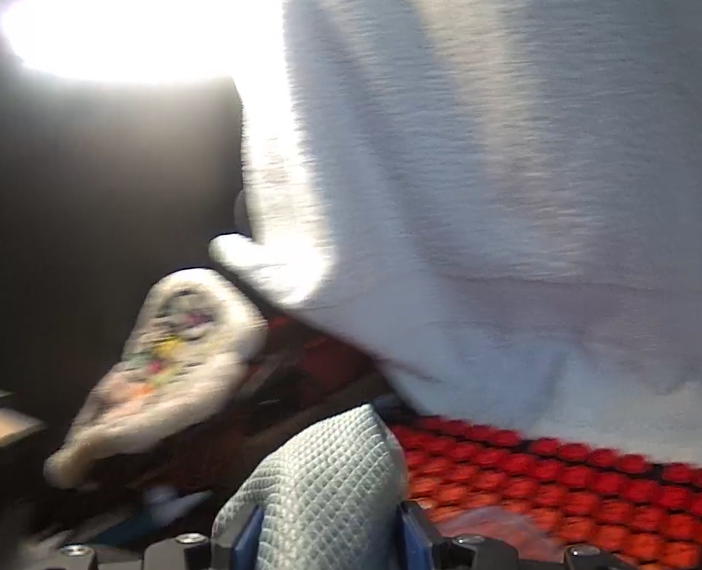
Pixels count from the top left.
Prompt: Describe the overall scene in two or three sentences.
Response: A gripper at the bottom edge holds a pale, textured piece of cloth, while a large whitish fabric hangs across the upper right. Below the hanging fabric is a bumpy red-orange surface, and to the left is a blurry cream-coloured object with multicoloured markings. The background on the left is dark, with a strong light glaring at the top.

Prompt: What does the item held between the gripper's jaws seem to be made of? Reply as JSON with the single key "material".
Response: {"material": "fabric"}

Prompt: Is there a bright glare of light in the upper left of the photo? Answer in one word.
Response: Yes

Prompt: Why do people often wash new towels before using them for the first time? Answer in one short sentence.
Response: Washing removes factory finishes and loose lint, which helps the towels absorb water better.

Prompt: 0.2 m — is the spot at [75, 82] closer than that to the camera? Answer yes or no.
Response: no

